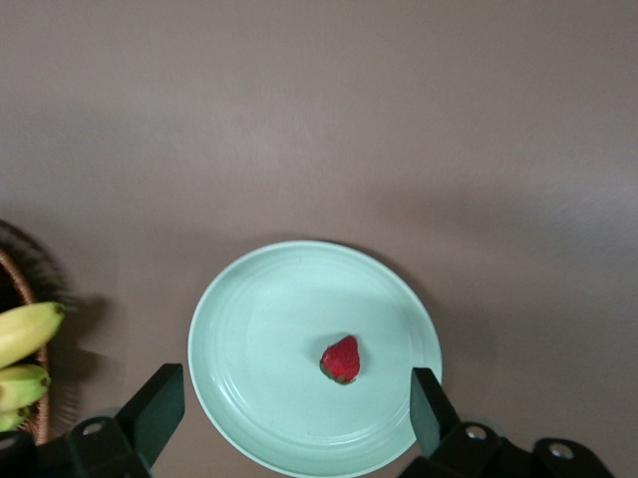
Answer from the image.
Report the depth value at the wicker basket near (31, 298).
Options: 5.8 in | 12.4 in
12.4 in
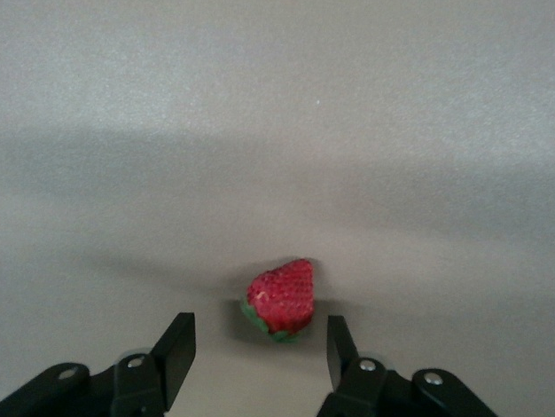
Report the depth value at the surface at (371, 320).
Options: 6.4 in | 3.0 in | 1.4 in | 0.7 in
6.4 in
